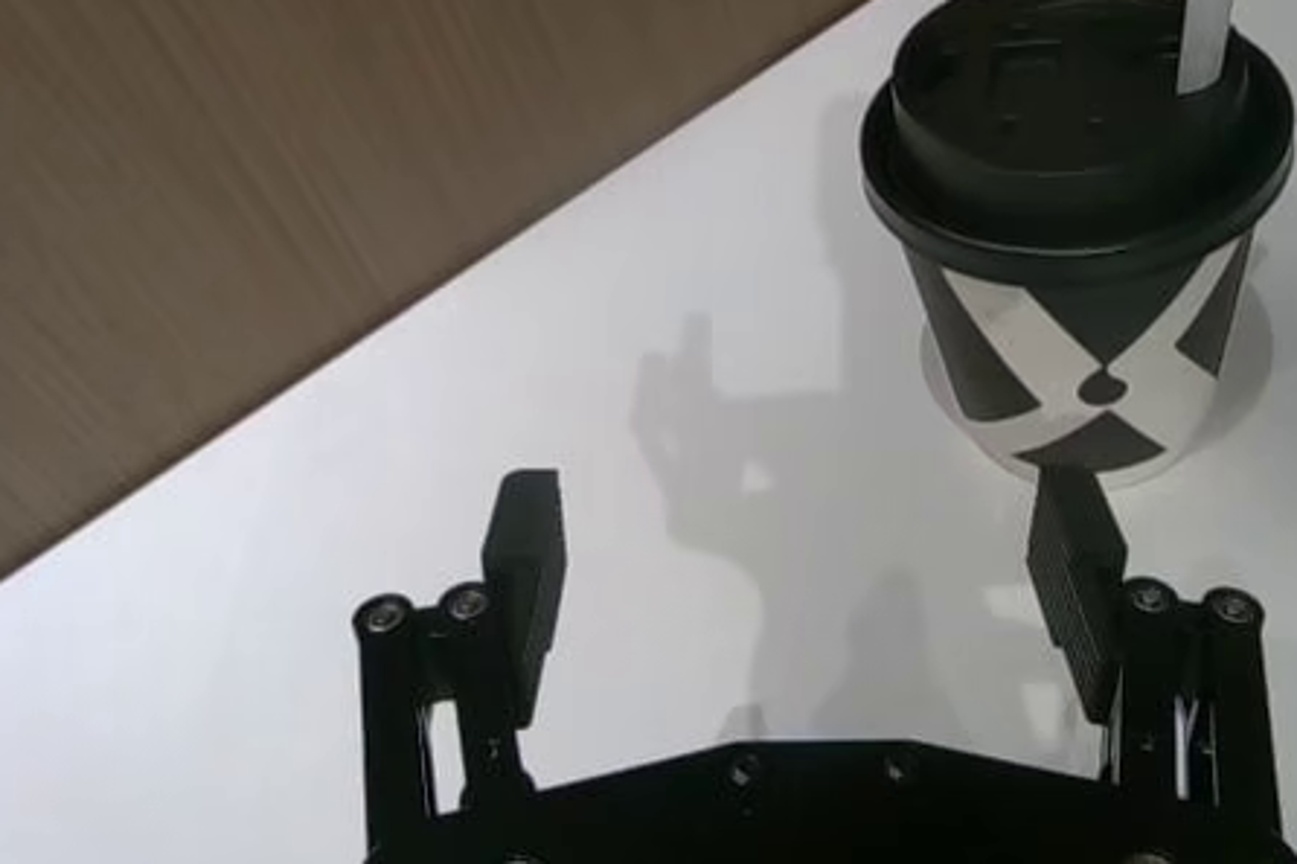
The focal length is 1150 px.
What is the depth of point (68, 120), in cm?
31.1
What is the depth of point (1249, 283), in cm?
32.4
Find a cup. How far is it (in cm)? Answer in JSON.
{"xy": [1071, 205], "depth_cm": 22.0}
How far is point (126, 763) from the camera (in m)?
0.286
